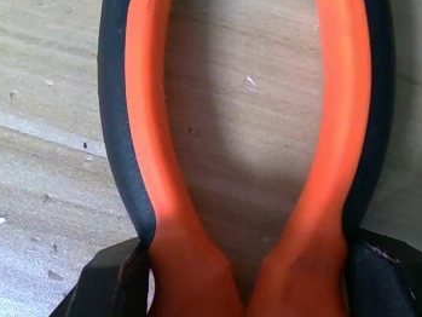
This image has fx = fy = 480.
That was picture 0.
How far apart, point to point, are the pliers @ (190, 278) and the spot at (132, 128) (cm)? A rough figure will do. 3 cm.
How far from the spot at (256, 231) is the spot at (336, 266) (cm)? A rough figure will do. 2 cm.
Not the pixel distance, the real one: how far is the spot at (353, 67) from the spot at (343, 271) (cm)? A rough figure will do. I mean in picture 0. 4 cm.
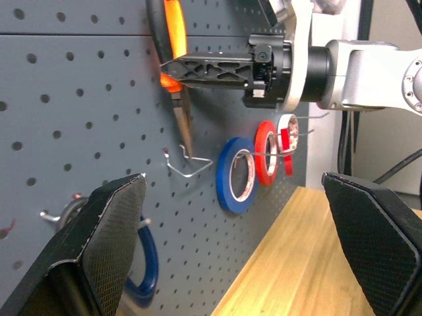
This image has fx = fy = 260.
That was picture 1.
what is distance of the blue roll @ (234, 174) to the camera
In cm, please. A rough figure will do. 38 cm.
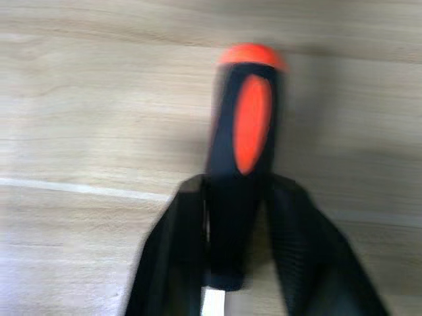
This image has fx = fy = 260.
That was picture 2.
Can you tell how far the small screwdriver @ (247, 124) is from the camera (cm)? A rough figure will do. 9 cm.
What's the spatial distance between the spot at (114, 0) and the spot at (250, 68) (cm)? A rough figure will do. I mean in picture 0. 3 cm.
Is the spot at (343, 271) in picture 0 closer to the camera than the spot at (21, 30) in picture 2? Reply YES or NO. YES.
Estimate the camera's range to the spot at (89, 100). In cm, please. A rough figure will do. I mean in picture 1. 18 cm.
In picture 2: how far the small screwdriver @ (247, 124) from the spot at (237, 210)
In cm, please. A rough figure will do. 3 cm.
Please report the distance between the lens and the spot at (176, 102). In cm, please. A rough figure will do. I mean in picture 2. 12 cm.
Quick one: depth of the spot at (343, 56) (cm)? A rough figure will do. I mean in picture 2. 12 cm.
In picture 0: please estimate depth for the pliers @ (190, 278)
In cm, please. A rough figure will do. 9 cm.
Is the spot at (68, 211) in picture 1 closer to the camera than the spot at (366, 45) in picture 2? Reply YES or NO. NO.
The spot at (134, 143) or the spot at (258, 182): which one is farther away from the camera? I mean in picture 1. The spot at (258, 182).
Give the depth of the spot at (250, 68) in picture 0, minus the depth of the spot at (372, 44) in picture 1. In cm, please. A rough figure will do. -10 cm.
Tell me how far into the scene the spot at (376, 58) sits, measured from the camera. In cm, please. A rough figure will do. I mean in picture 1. 21 cm.
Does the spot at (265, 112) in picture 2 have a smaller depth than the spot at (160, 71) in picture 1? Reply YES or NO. YES.
